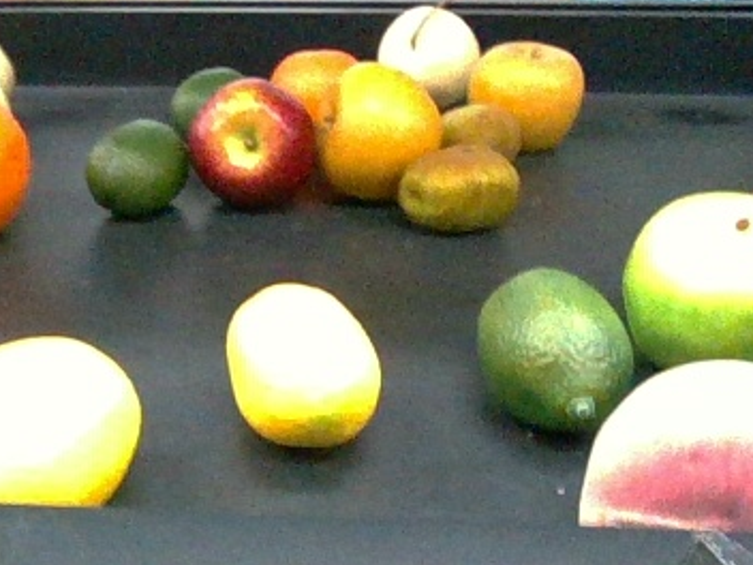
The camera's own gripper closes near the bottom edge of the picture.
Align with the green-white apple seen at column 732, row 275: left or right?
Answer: right
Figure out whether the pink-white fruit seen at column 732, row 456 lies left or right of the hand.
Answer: right
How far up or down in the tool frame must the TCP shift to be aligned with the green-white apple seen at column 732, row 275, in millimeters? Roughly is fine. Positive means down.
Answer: 67
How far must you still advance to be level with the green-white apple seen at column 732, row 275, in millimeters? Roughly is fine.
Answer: 238
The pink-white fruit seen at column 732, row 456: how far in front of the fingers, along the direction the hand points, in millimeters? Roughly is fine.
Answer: 108
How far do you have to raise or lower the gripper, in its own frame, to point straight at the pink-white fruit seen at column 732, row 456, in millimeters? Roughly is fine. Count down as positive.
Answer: 62
